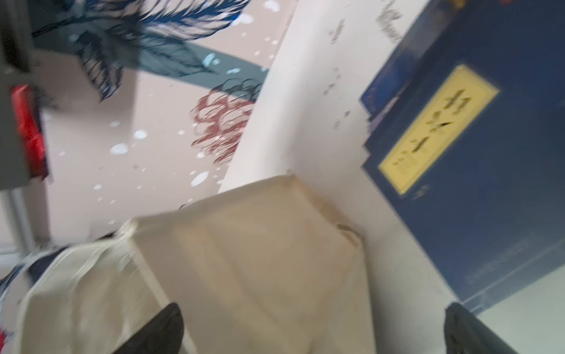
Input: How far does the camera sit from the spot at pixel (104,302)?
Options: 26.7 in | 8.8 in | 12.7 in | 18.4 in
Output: 8.8 in
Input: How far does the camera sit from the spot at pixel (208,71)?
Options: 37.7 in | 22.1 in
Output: 22.1 in
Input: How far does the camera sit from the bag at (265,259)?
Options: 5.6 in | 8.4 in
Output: 8.4 in
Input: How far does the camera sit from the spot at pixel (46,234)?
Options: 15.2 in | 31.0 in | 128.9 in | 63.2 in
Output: 31.0 in
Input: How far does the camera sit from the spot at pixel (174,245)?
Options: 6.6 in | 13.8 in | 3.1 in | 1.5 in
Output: 6.6 in
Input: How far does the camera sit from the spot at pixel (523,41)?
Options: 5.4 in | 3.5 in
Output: 5.4 in
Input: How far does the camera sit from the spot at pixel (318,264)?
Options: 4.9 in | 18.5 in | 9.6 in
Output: 9.6 in
